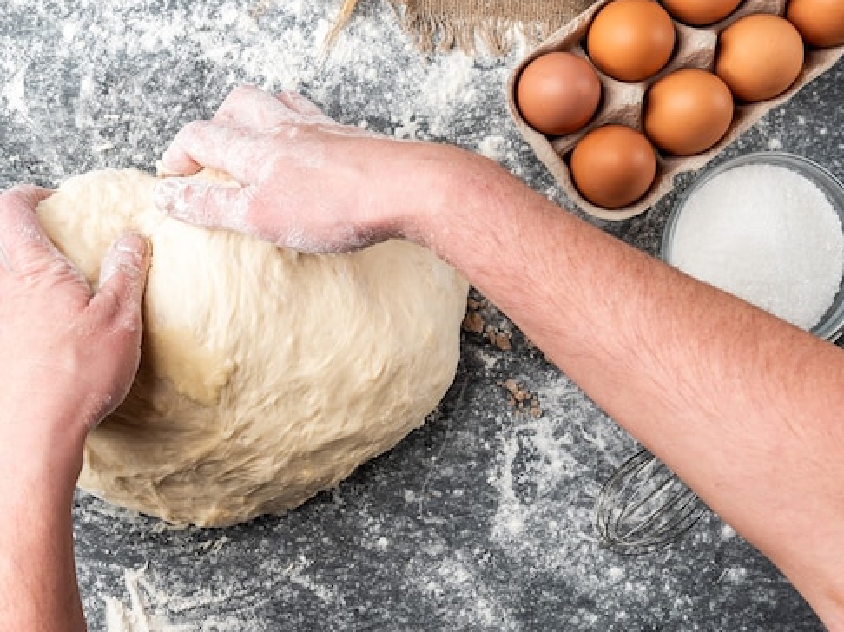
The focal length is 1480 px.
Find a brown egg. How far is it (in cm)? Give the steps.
Location: (759, 56)
Edge pixels: (725, 82), (796, 30)
Apparent span = sqrt((796 - 725)^2 + (82 - 30)^2) = 88 px
Actual span: about 4.5 cm
Distance = focal length * actual span / apparent span = 1480 * 4.5 / 88 = 75.7 cm
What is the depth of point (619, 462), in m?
0.82
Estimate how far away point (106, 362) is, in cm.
68.1
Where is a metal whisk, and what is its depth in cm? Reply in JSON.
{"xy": [652, 499], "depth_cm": 82.1}
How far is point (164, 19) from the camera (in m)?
0.82
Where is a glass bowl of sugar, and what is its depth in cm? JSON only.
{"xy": [775, 238], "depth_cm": 79.5}
